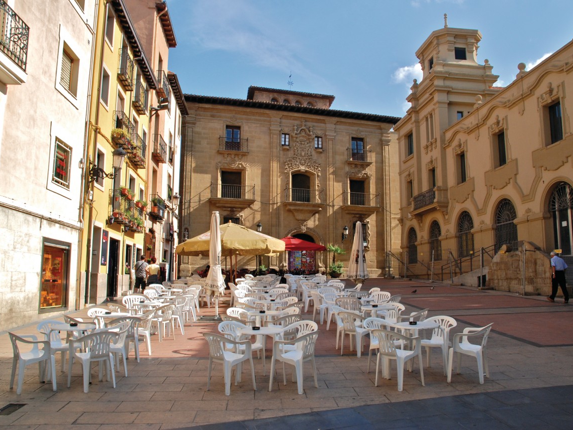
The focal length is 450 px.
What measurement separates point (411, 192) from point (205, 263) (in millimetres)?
14444

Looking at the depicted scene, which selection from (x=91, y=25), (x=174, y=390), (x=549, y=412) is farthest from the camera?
(x=91, y=25)

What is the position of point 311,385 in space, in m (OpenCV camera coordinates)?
(0.30, 2.06, 5.42)

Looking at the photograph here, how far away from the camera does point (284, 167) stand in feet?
101

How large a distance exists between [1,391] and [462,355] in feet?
20.5

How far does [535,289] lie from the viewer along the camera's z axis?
15.3 meters

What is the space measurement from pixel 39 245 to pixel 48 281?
1.17 m

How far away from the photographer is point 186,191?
2883 centimetres

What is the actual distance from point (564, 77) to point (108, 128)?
16.9 meters

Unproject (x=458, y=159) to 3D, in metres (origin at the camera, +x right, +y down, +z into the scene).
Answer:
(9.48, -3.06, 24.60)

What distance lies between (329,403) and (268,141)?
26.9 m

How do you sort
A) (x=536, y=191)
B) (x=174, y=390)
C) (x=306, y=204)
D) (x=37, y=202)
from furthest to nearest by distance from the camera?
(x=306, y=204), (x=536, y=191), (x=37, y=202), (x=174, y=390)

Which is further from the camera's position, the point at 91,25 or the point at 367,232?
the point at 367,232

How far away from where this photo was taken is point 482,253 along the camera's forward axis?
18710mm

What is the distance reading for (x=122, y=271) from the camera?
1703cm

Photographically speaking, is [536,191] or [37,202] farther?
[536,191]

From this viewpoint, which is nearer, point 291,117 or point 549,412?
point 549,412

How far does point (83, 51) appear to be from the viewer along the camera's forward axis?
13.3 metres

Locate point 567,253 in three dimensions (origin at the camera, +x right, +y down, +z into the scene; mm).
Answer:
(10660, 1443, 16983)

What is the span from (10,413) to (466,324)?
8352 mm

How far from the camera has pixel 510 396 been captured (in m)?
4.92

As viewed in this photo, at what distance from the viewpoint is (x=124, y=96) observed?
1697 centimetres

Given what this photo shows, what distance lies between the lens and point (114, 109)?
622 inches
